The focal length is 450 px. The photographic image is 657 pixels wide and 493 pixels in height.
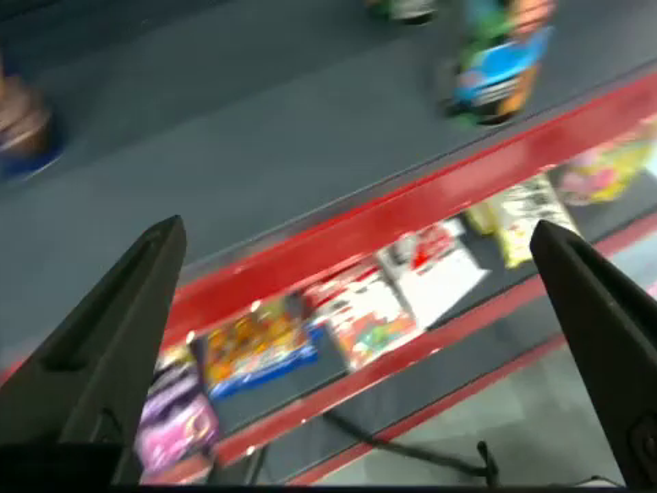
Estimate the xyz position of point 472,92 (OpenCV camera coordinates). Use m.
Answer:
(0.101, -0.107, 0.313)

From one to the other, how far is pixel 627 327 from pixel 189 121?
1.181ft

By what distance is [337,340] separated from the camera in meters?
0.682

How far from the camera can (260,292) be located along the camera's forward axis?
320 mm

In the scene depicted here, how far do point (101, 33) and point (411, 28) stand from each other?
308 millimetres

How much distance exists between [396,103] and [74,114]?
28.6 cm

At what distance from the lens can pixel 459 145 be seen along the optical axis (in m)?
0.328

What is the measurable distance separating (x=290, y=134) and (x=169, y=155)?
10.0 cm

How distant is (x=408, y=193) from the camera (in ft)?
1.074

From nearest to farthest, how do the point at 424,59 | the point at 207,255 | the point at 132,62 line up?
the point at 207,255
the point at 424,59
the point at 132,62

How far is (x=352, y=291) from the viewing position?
689mm

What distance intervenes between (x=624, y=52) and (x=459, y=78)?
0.165 meters

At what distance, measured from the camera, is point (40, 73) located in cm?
43.9

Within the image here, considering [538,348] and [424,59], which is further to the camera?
[538,348]

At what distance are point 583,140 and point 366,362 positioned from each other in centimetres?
43.2

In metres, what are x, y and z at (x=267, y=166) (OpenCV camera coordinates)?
(-0.046, -0.060, 0.340)

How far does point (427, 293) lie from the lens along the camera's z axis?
2.290 ft

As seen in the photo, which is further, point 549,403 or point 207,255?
point 549,403

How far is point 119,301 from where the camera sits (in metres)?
0.092

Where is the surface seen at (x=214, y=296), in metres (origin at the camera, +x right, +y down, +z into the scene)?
(-0.078, 0.035, 0.306)

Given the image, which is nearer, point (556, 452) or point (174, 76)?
point (174, 76)

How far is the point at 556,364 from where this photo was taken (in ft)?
3.555

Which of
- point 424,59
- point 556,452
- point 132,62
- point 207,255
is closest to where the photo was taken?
point 207,255
